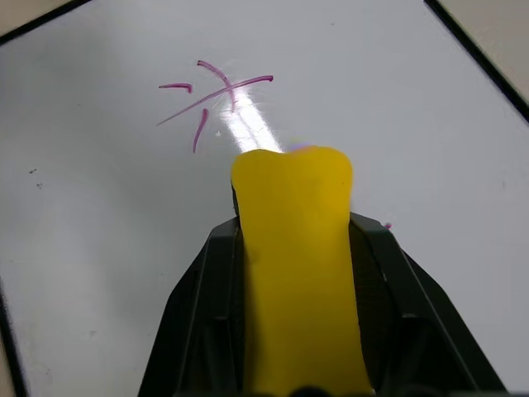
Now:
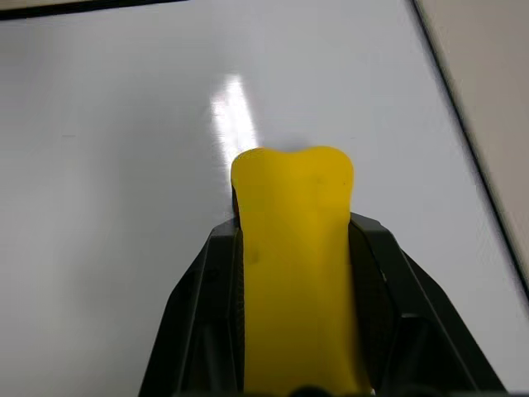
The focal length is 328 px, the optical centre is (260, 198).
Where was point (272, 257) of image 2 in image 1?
moved
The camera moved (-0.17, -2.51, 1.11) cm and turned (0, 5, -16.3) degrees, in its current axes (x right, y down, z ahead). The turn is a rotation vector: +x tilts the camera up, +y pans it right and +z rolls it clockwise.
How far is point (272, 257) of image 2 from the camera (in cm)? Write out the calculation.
Match in image 1: it moved, so can't triangulate
Estimated depth ≈ 8.3 cm
